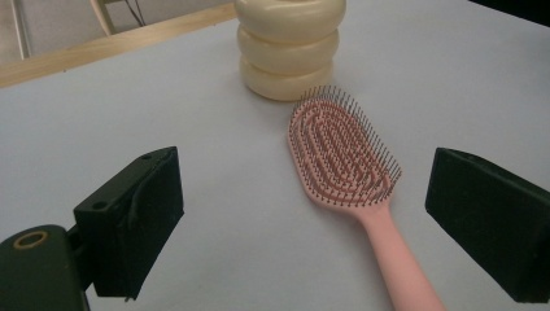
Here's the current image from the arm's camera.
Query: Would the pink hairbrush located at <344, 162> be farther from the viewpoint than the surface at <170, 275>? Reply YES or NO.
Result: YES
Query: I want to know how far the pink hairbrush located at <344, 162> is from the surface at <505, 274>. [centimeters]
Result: That's roughly 16.5 centimeters.
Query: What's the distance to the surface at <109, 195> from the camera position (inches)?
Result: About 2.7 inches from the camera.
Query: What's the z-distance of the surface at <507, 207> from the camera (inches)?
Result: Roughly 2.8 inches.
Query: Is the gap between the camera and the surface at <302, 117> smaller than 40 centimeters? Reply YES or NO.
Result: YES
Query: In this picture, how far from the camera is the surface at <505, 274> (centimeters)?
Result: 7.3 centimeters or so.
